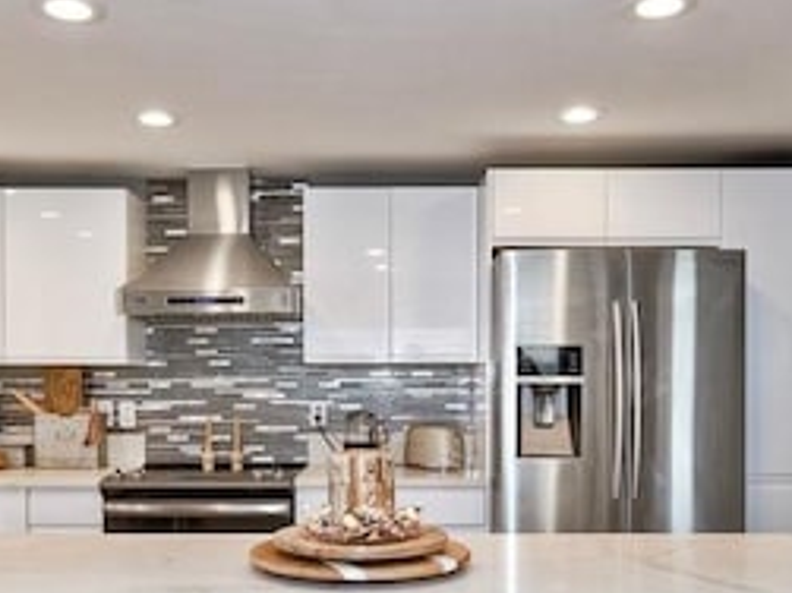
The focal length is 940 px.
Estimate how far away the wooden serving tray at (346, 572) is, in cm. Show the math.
Edge pixels: (250, 564), (469, 562)
Actual size: about 35.4 cm
Size in pixels = sqrt((469 - 250)^2 + (564 - 562)^2) = 219 px
Depth = focal length * actual size / size in pixels = 940 * 35.4 / 219 = 151.9 cm
